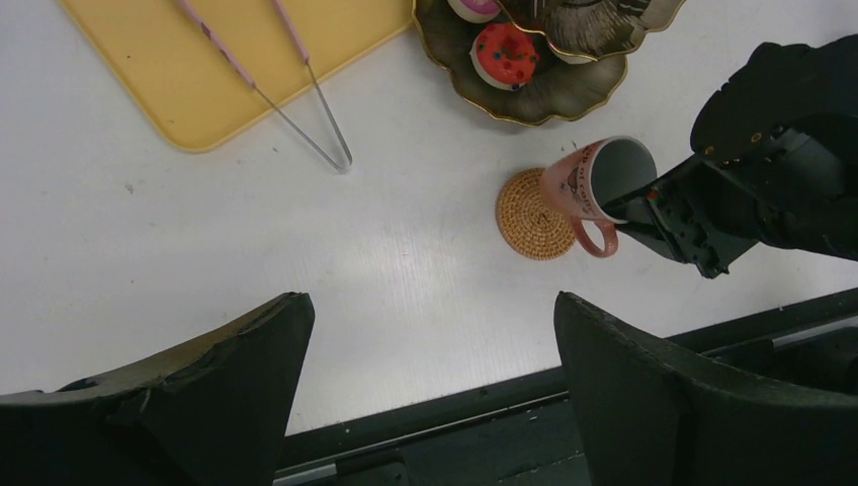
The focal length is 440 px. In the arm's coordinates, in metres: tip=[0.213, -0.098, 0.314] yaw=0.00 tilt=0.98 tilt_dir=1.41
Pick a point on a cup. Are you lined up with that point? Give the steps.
Cup: pixel (609, 169)
Spot straight below the gripper: (367, 290)
Error right in the picture: about 0.188 m
Error up in the picture: about 0.100 m
Picture right, in the arm's axes = (cos(yaw), sin(yaw)) = (cos(0.00), sin(0.00)) = (1.000, 0.000)
Picture up, in the arm's axes = (-sin(yaw), cos(yaw)) = (0.000, 1.000)
Move = error right * picture right + error up * picture up = 0.188 * (1.000, 0.000) + 0.100 * (0.000, 1.000) = (0.188, 0.100) m
New position = tip + move = (0.213, -0.098) + (0.188, 0.100) = (0.401, 0.002) m
Length of the move = sqrt(0.188^2 + 0.100^2) = 0.213 m
Lined up (within 0.02 m)? 0.213 >= 0.02, so no
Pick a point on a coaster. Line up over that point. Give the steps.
Coaster: pixel (534, 227)
Spot straight below the gripper: (367, 290)
Error right in the picture: about 0.176 m
Error up in the picture: about 0.067 m
Picture right, in the arm's axes = (cos(yaw), sin(yaw)) = (cos(0.00), sin(0.00)) = (1.000, 0.000)
Picture up, in the arm's axes = (-sin(yaw), cos(yaw)) = (0.000, 1.000)
Move = error right * picture right + error up * picture up = 0.176 * (1.000, 0.000) + 0.067 * (0.000, 1.000) = (0.176, 0.067) m
New position = tip + move = (0.213, -0.098) + (0.176, 0.067) = (0.389, -0.031) m
Length of the move = sqrt(0.176^2 + 0.067^2) = 0.188 m
Already lined up (within 0.02 m)? 0.188 >= 0.02, so no
